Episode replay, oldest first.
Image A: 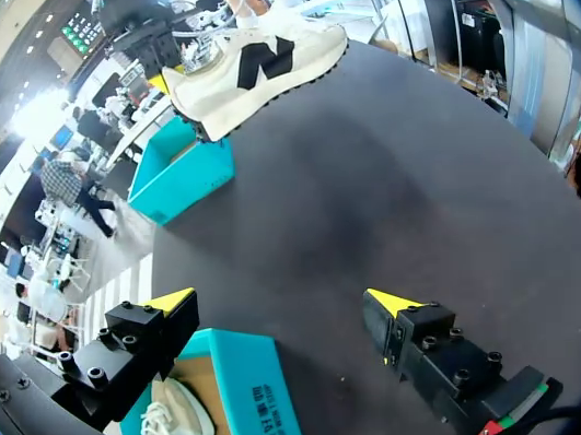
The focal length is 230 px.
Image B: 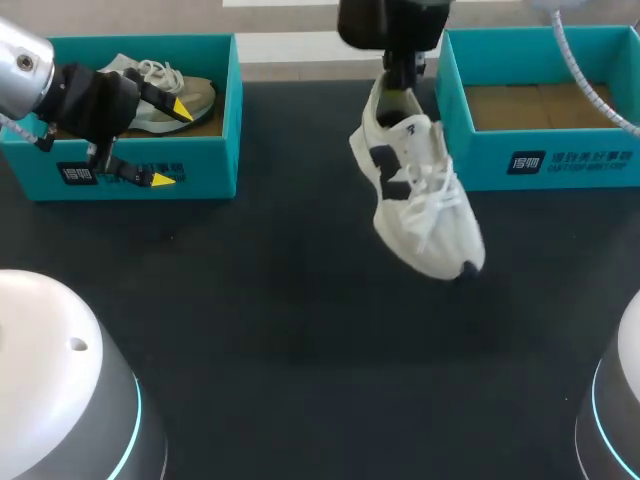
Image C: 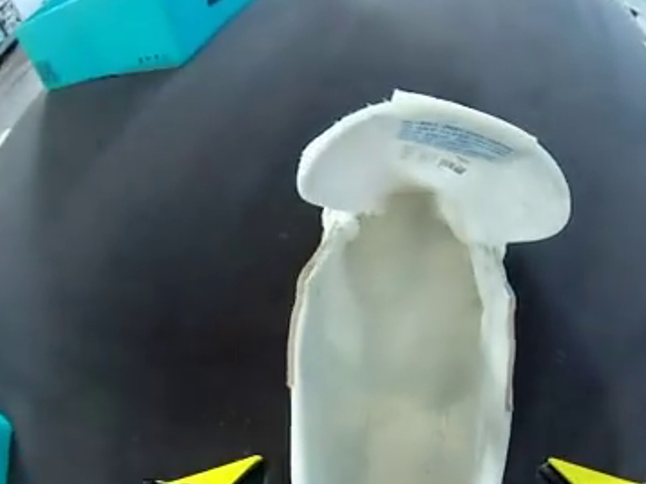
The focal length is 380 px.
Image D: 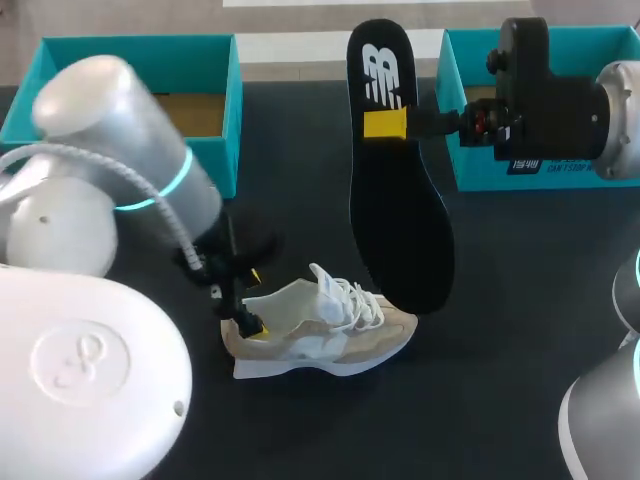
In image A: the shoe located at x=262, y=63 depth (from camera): 243mm
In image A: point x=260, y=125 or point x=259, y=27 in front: point x=259, y=27
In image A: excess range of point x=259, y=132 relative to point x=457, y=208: 340mm
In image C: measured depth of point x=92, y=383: 232mm
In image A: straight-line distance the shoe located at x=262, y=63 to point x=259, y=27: 66mm
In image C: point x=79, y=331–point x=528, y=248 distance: 350mm
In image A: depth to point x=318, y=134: 531mm
